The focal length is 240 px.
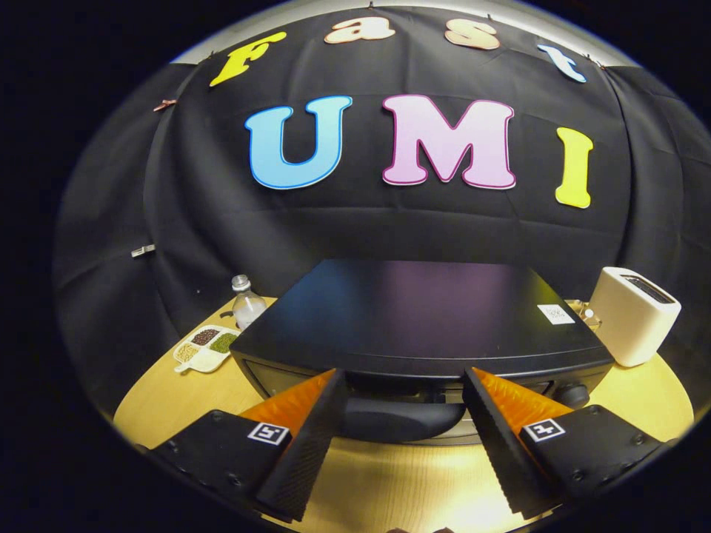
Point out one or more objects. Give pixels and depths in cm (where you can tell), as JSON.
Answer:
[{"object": "white divided tray", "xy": [204, 347], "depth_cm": 40.7}, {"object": "small white sticker", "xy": [555, 314], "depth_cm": 16.5}, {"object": "knob", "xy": [572, 394], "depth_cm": 10.5}, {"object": "pale wooden table", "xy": [395, 481]}, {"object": "clear plastic bottle", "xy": [246, 301]}, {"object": "toaster oven", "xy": [417, 318], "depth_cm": 19.5}]

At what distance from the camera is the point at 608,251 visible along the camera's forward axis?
0.494 metres

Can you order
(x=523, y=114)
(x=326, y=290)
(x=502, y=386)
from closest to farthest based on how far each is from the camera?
(x=502, y=386), (x=326, y=290), (x=523, y=114)

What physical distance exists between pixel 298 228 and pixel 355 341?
548mm

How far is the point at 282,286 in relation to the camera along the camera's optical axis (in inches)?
28.30

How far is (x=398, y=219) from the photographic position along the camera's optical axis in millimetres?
620

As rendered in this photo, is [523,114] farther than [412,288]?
Yes

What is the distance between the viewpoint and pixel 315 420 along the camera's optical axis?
0.275 feet

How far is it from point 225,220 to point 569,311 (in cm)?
80.5

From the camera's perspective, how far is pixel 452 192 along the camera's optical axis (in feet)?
1.871

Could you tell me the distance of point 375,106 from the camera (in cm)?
51.2

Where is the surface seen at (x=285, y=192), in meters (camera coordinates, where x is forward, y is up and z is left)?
(0.633, 0.233, 0.202)

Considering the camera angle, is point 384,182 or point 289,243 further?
point 289,243

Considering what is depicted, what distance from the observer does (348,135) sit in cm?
55.7

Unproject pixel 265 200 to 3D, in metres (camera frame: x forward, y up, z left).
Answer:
(0.644, 0.216, 0.266)

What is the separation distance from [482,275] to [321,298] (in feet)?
0.619

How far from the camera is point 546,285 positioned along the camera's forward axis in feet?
0.720

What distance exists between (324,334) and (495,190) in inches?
23.81
